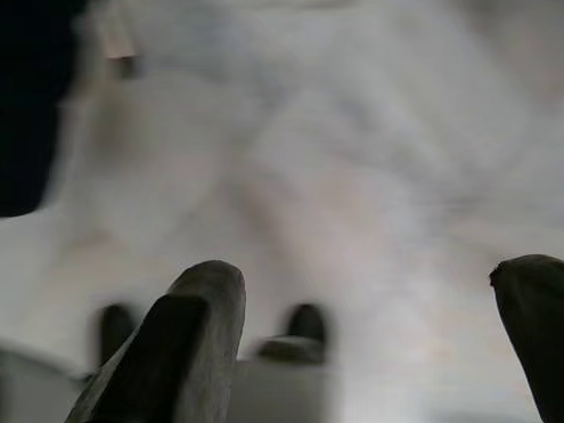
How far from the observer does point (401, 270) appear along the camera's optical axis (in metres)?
0.61

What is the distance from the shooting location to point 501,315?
0.319 ft

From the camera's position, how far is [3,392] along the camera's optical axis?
0.36 m

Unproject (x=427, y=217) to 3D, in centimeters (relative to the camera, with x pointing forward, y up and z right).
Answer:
(62.4, -0.8, 20.0)

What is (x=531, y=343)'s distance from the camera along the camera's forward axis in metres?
0.08

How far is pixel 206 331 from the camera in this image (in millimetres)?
68

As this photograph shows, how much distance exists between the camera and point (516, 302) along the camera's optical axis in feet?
0.30

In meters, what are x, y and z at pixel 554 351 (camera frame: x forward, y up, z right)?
(0.075, -0.024, 0.046)

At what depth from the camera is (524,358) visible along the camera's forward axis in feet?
0.28

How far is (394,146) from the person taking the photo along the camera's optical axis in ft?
2.13

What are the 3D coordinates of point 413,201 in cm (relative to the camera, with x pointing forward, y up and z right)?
(62.9, 1.4, 18.1)

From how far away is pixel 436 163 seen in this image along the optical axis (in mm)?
643
